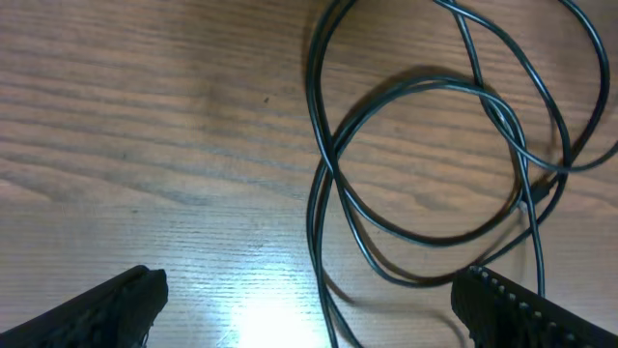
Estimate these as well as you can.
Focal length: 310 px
1. Which is the far one, point column 26, row 316 or point column 553, row 255? Use a full sentence.
Ranking point column 26, row 316 and point column 553, row 255 by depth, the farther comes out as point column 553, row 255.
2. i need the depth for point column 106, row 170
Use a full sentence.
Relative to the camera, point column 106, row 170 sits at a depth of 0.194 meters.
3. Is the camera more than 0.09 meters away from point column 154, row 129? (yes/no)
yes
4. What distance is point column 393, row 283 from the camera at? Use a full sentence.
The photo places point column 393, row 283 at a depth of 0.239 meters.
5. Length of the straight line joining point column 143, row 207 and point column 393, row 283? Use a full sentence.
distance from point column 143, row 207 to point column 393, row 283 is roughly 0.186 meters
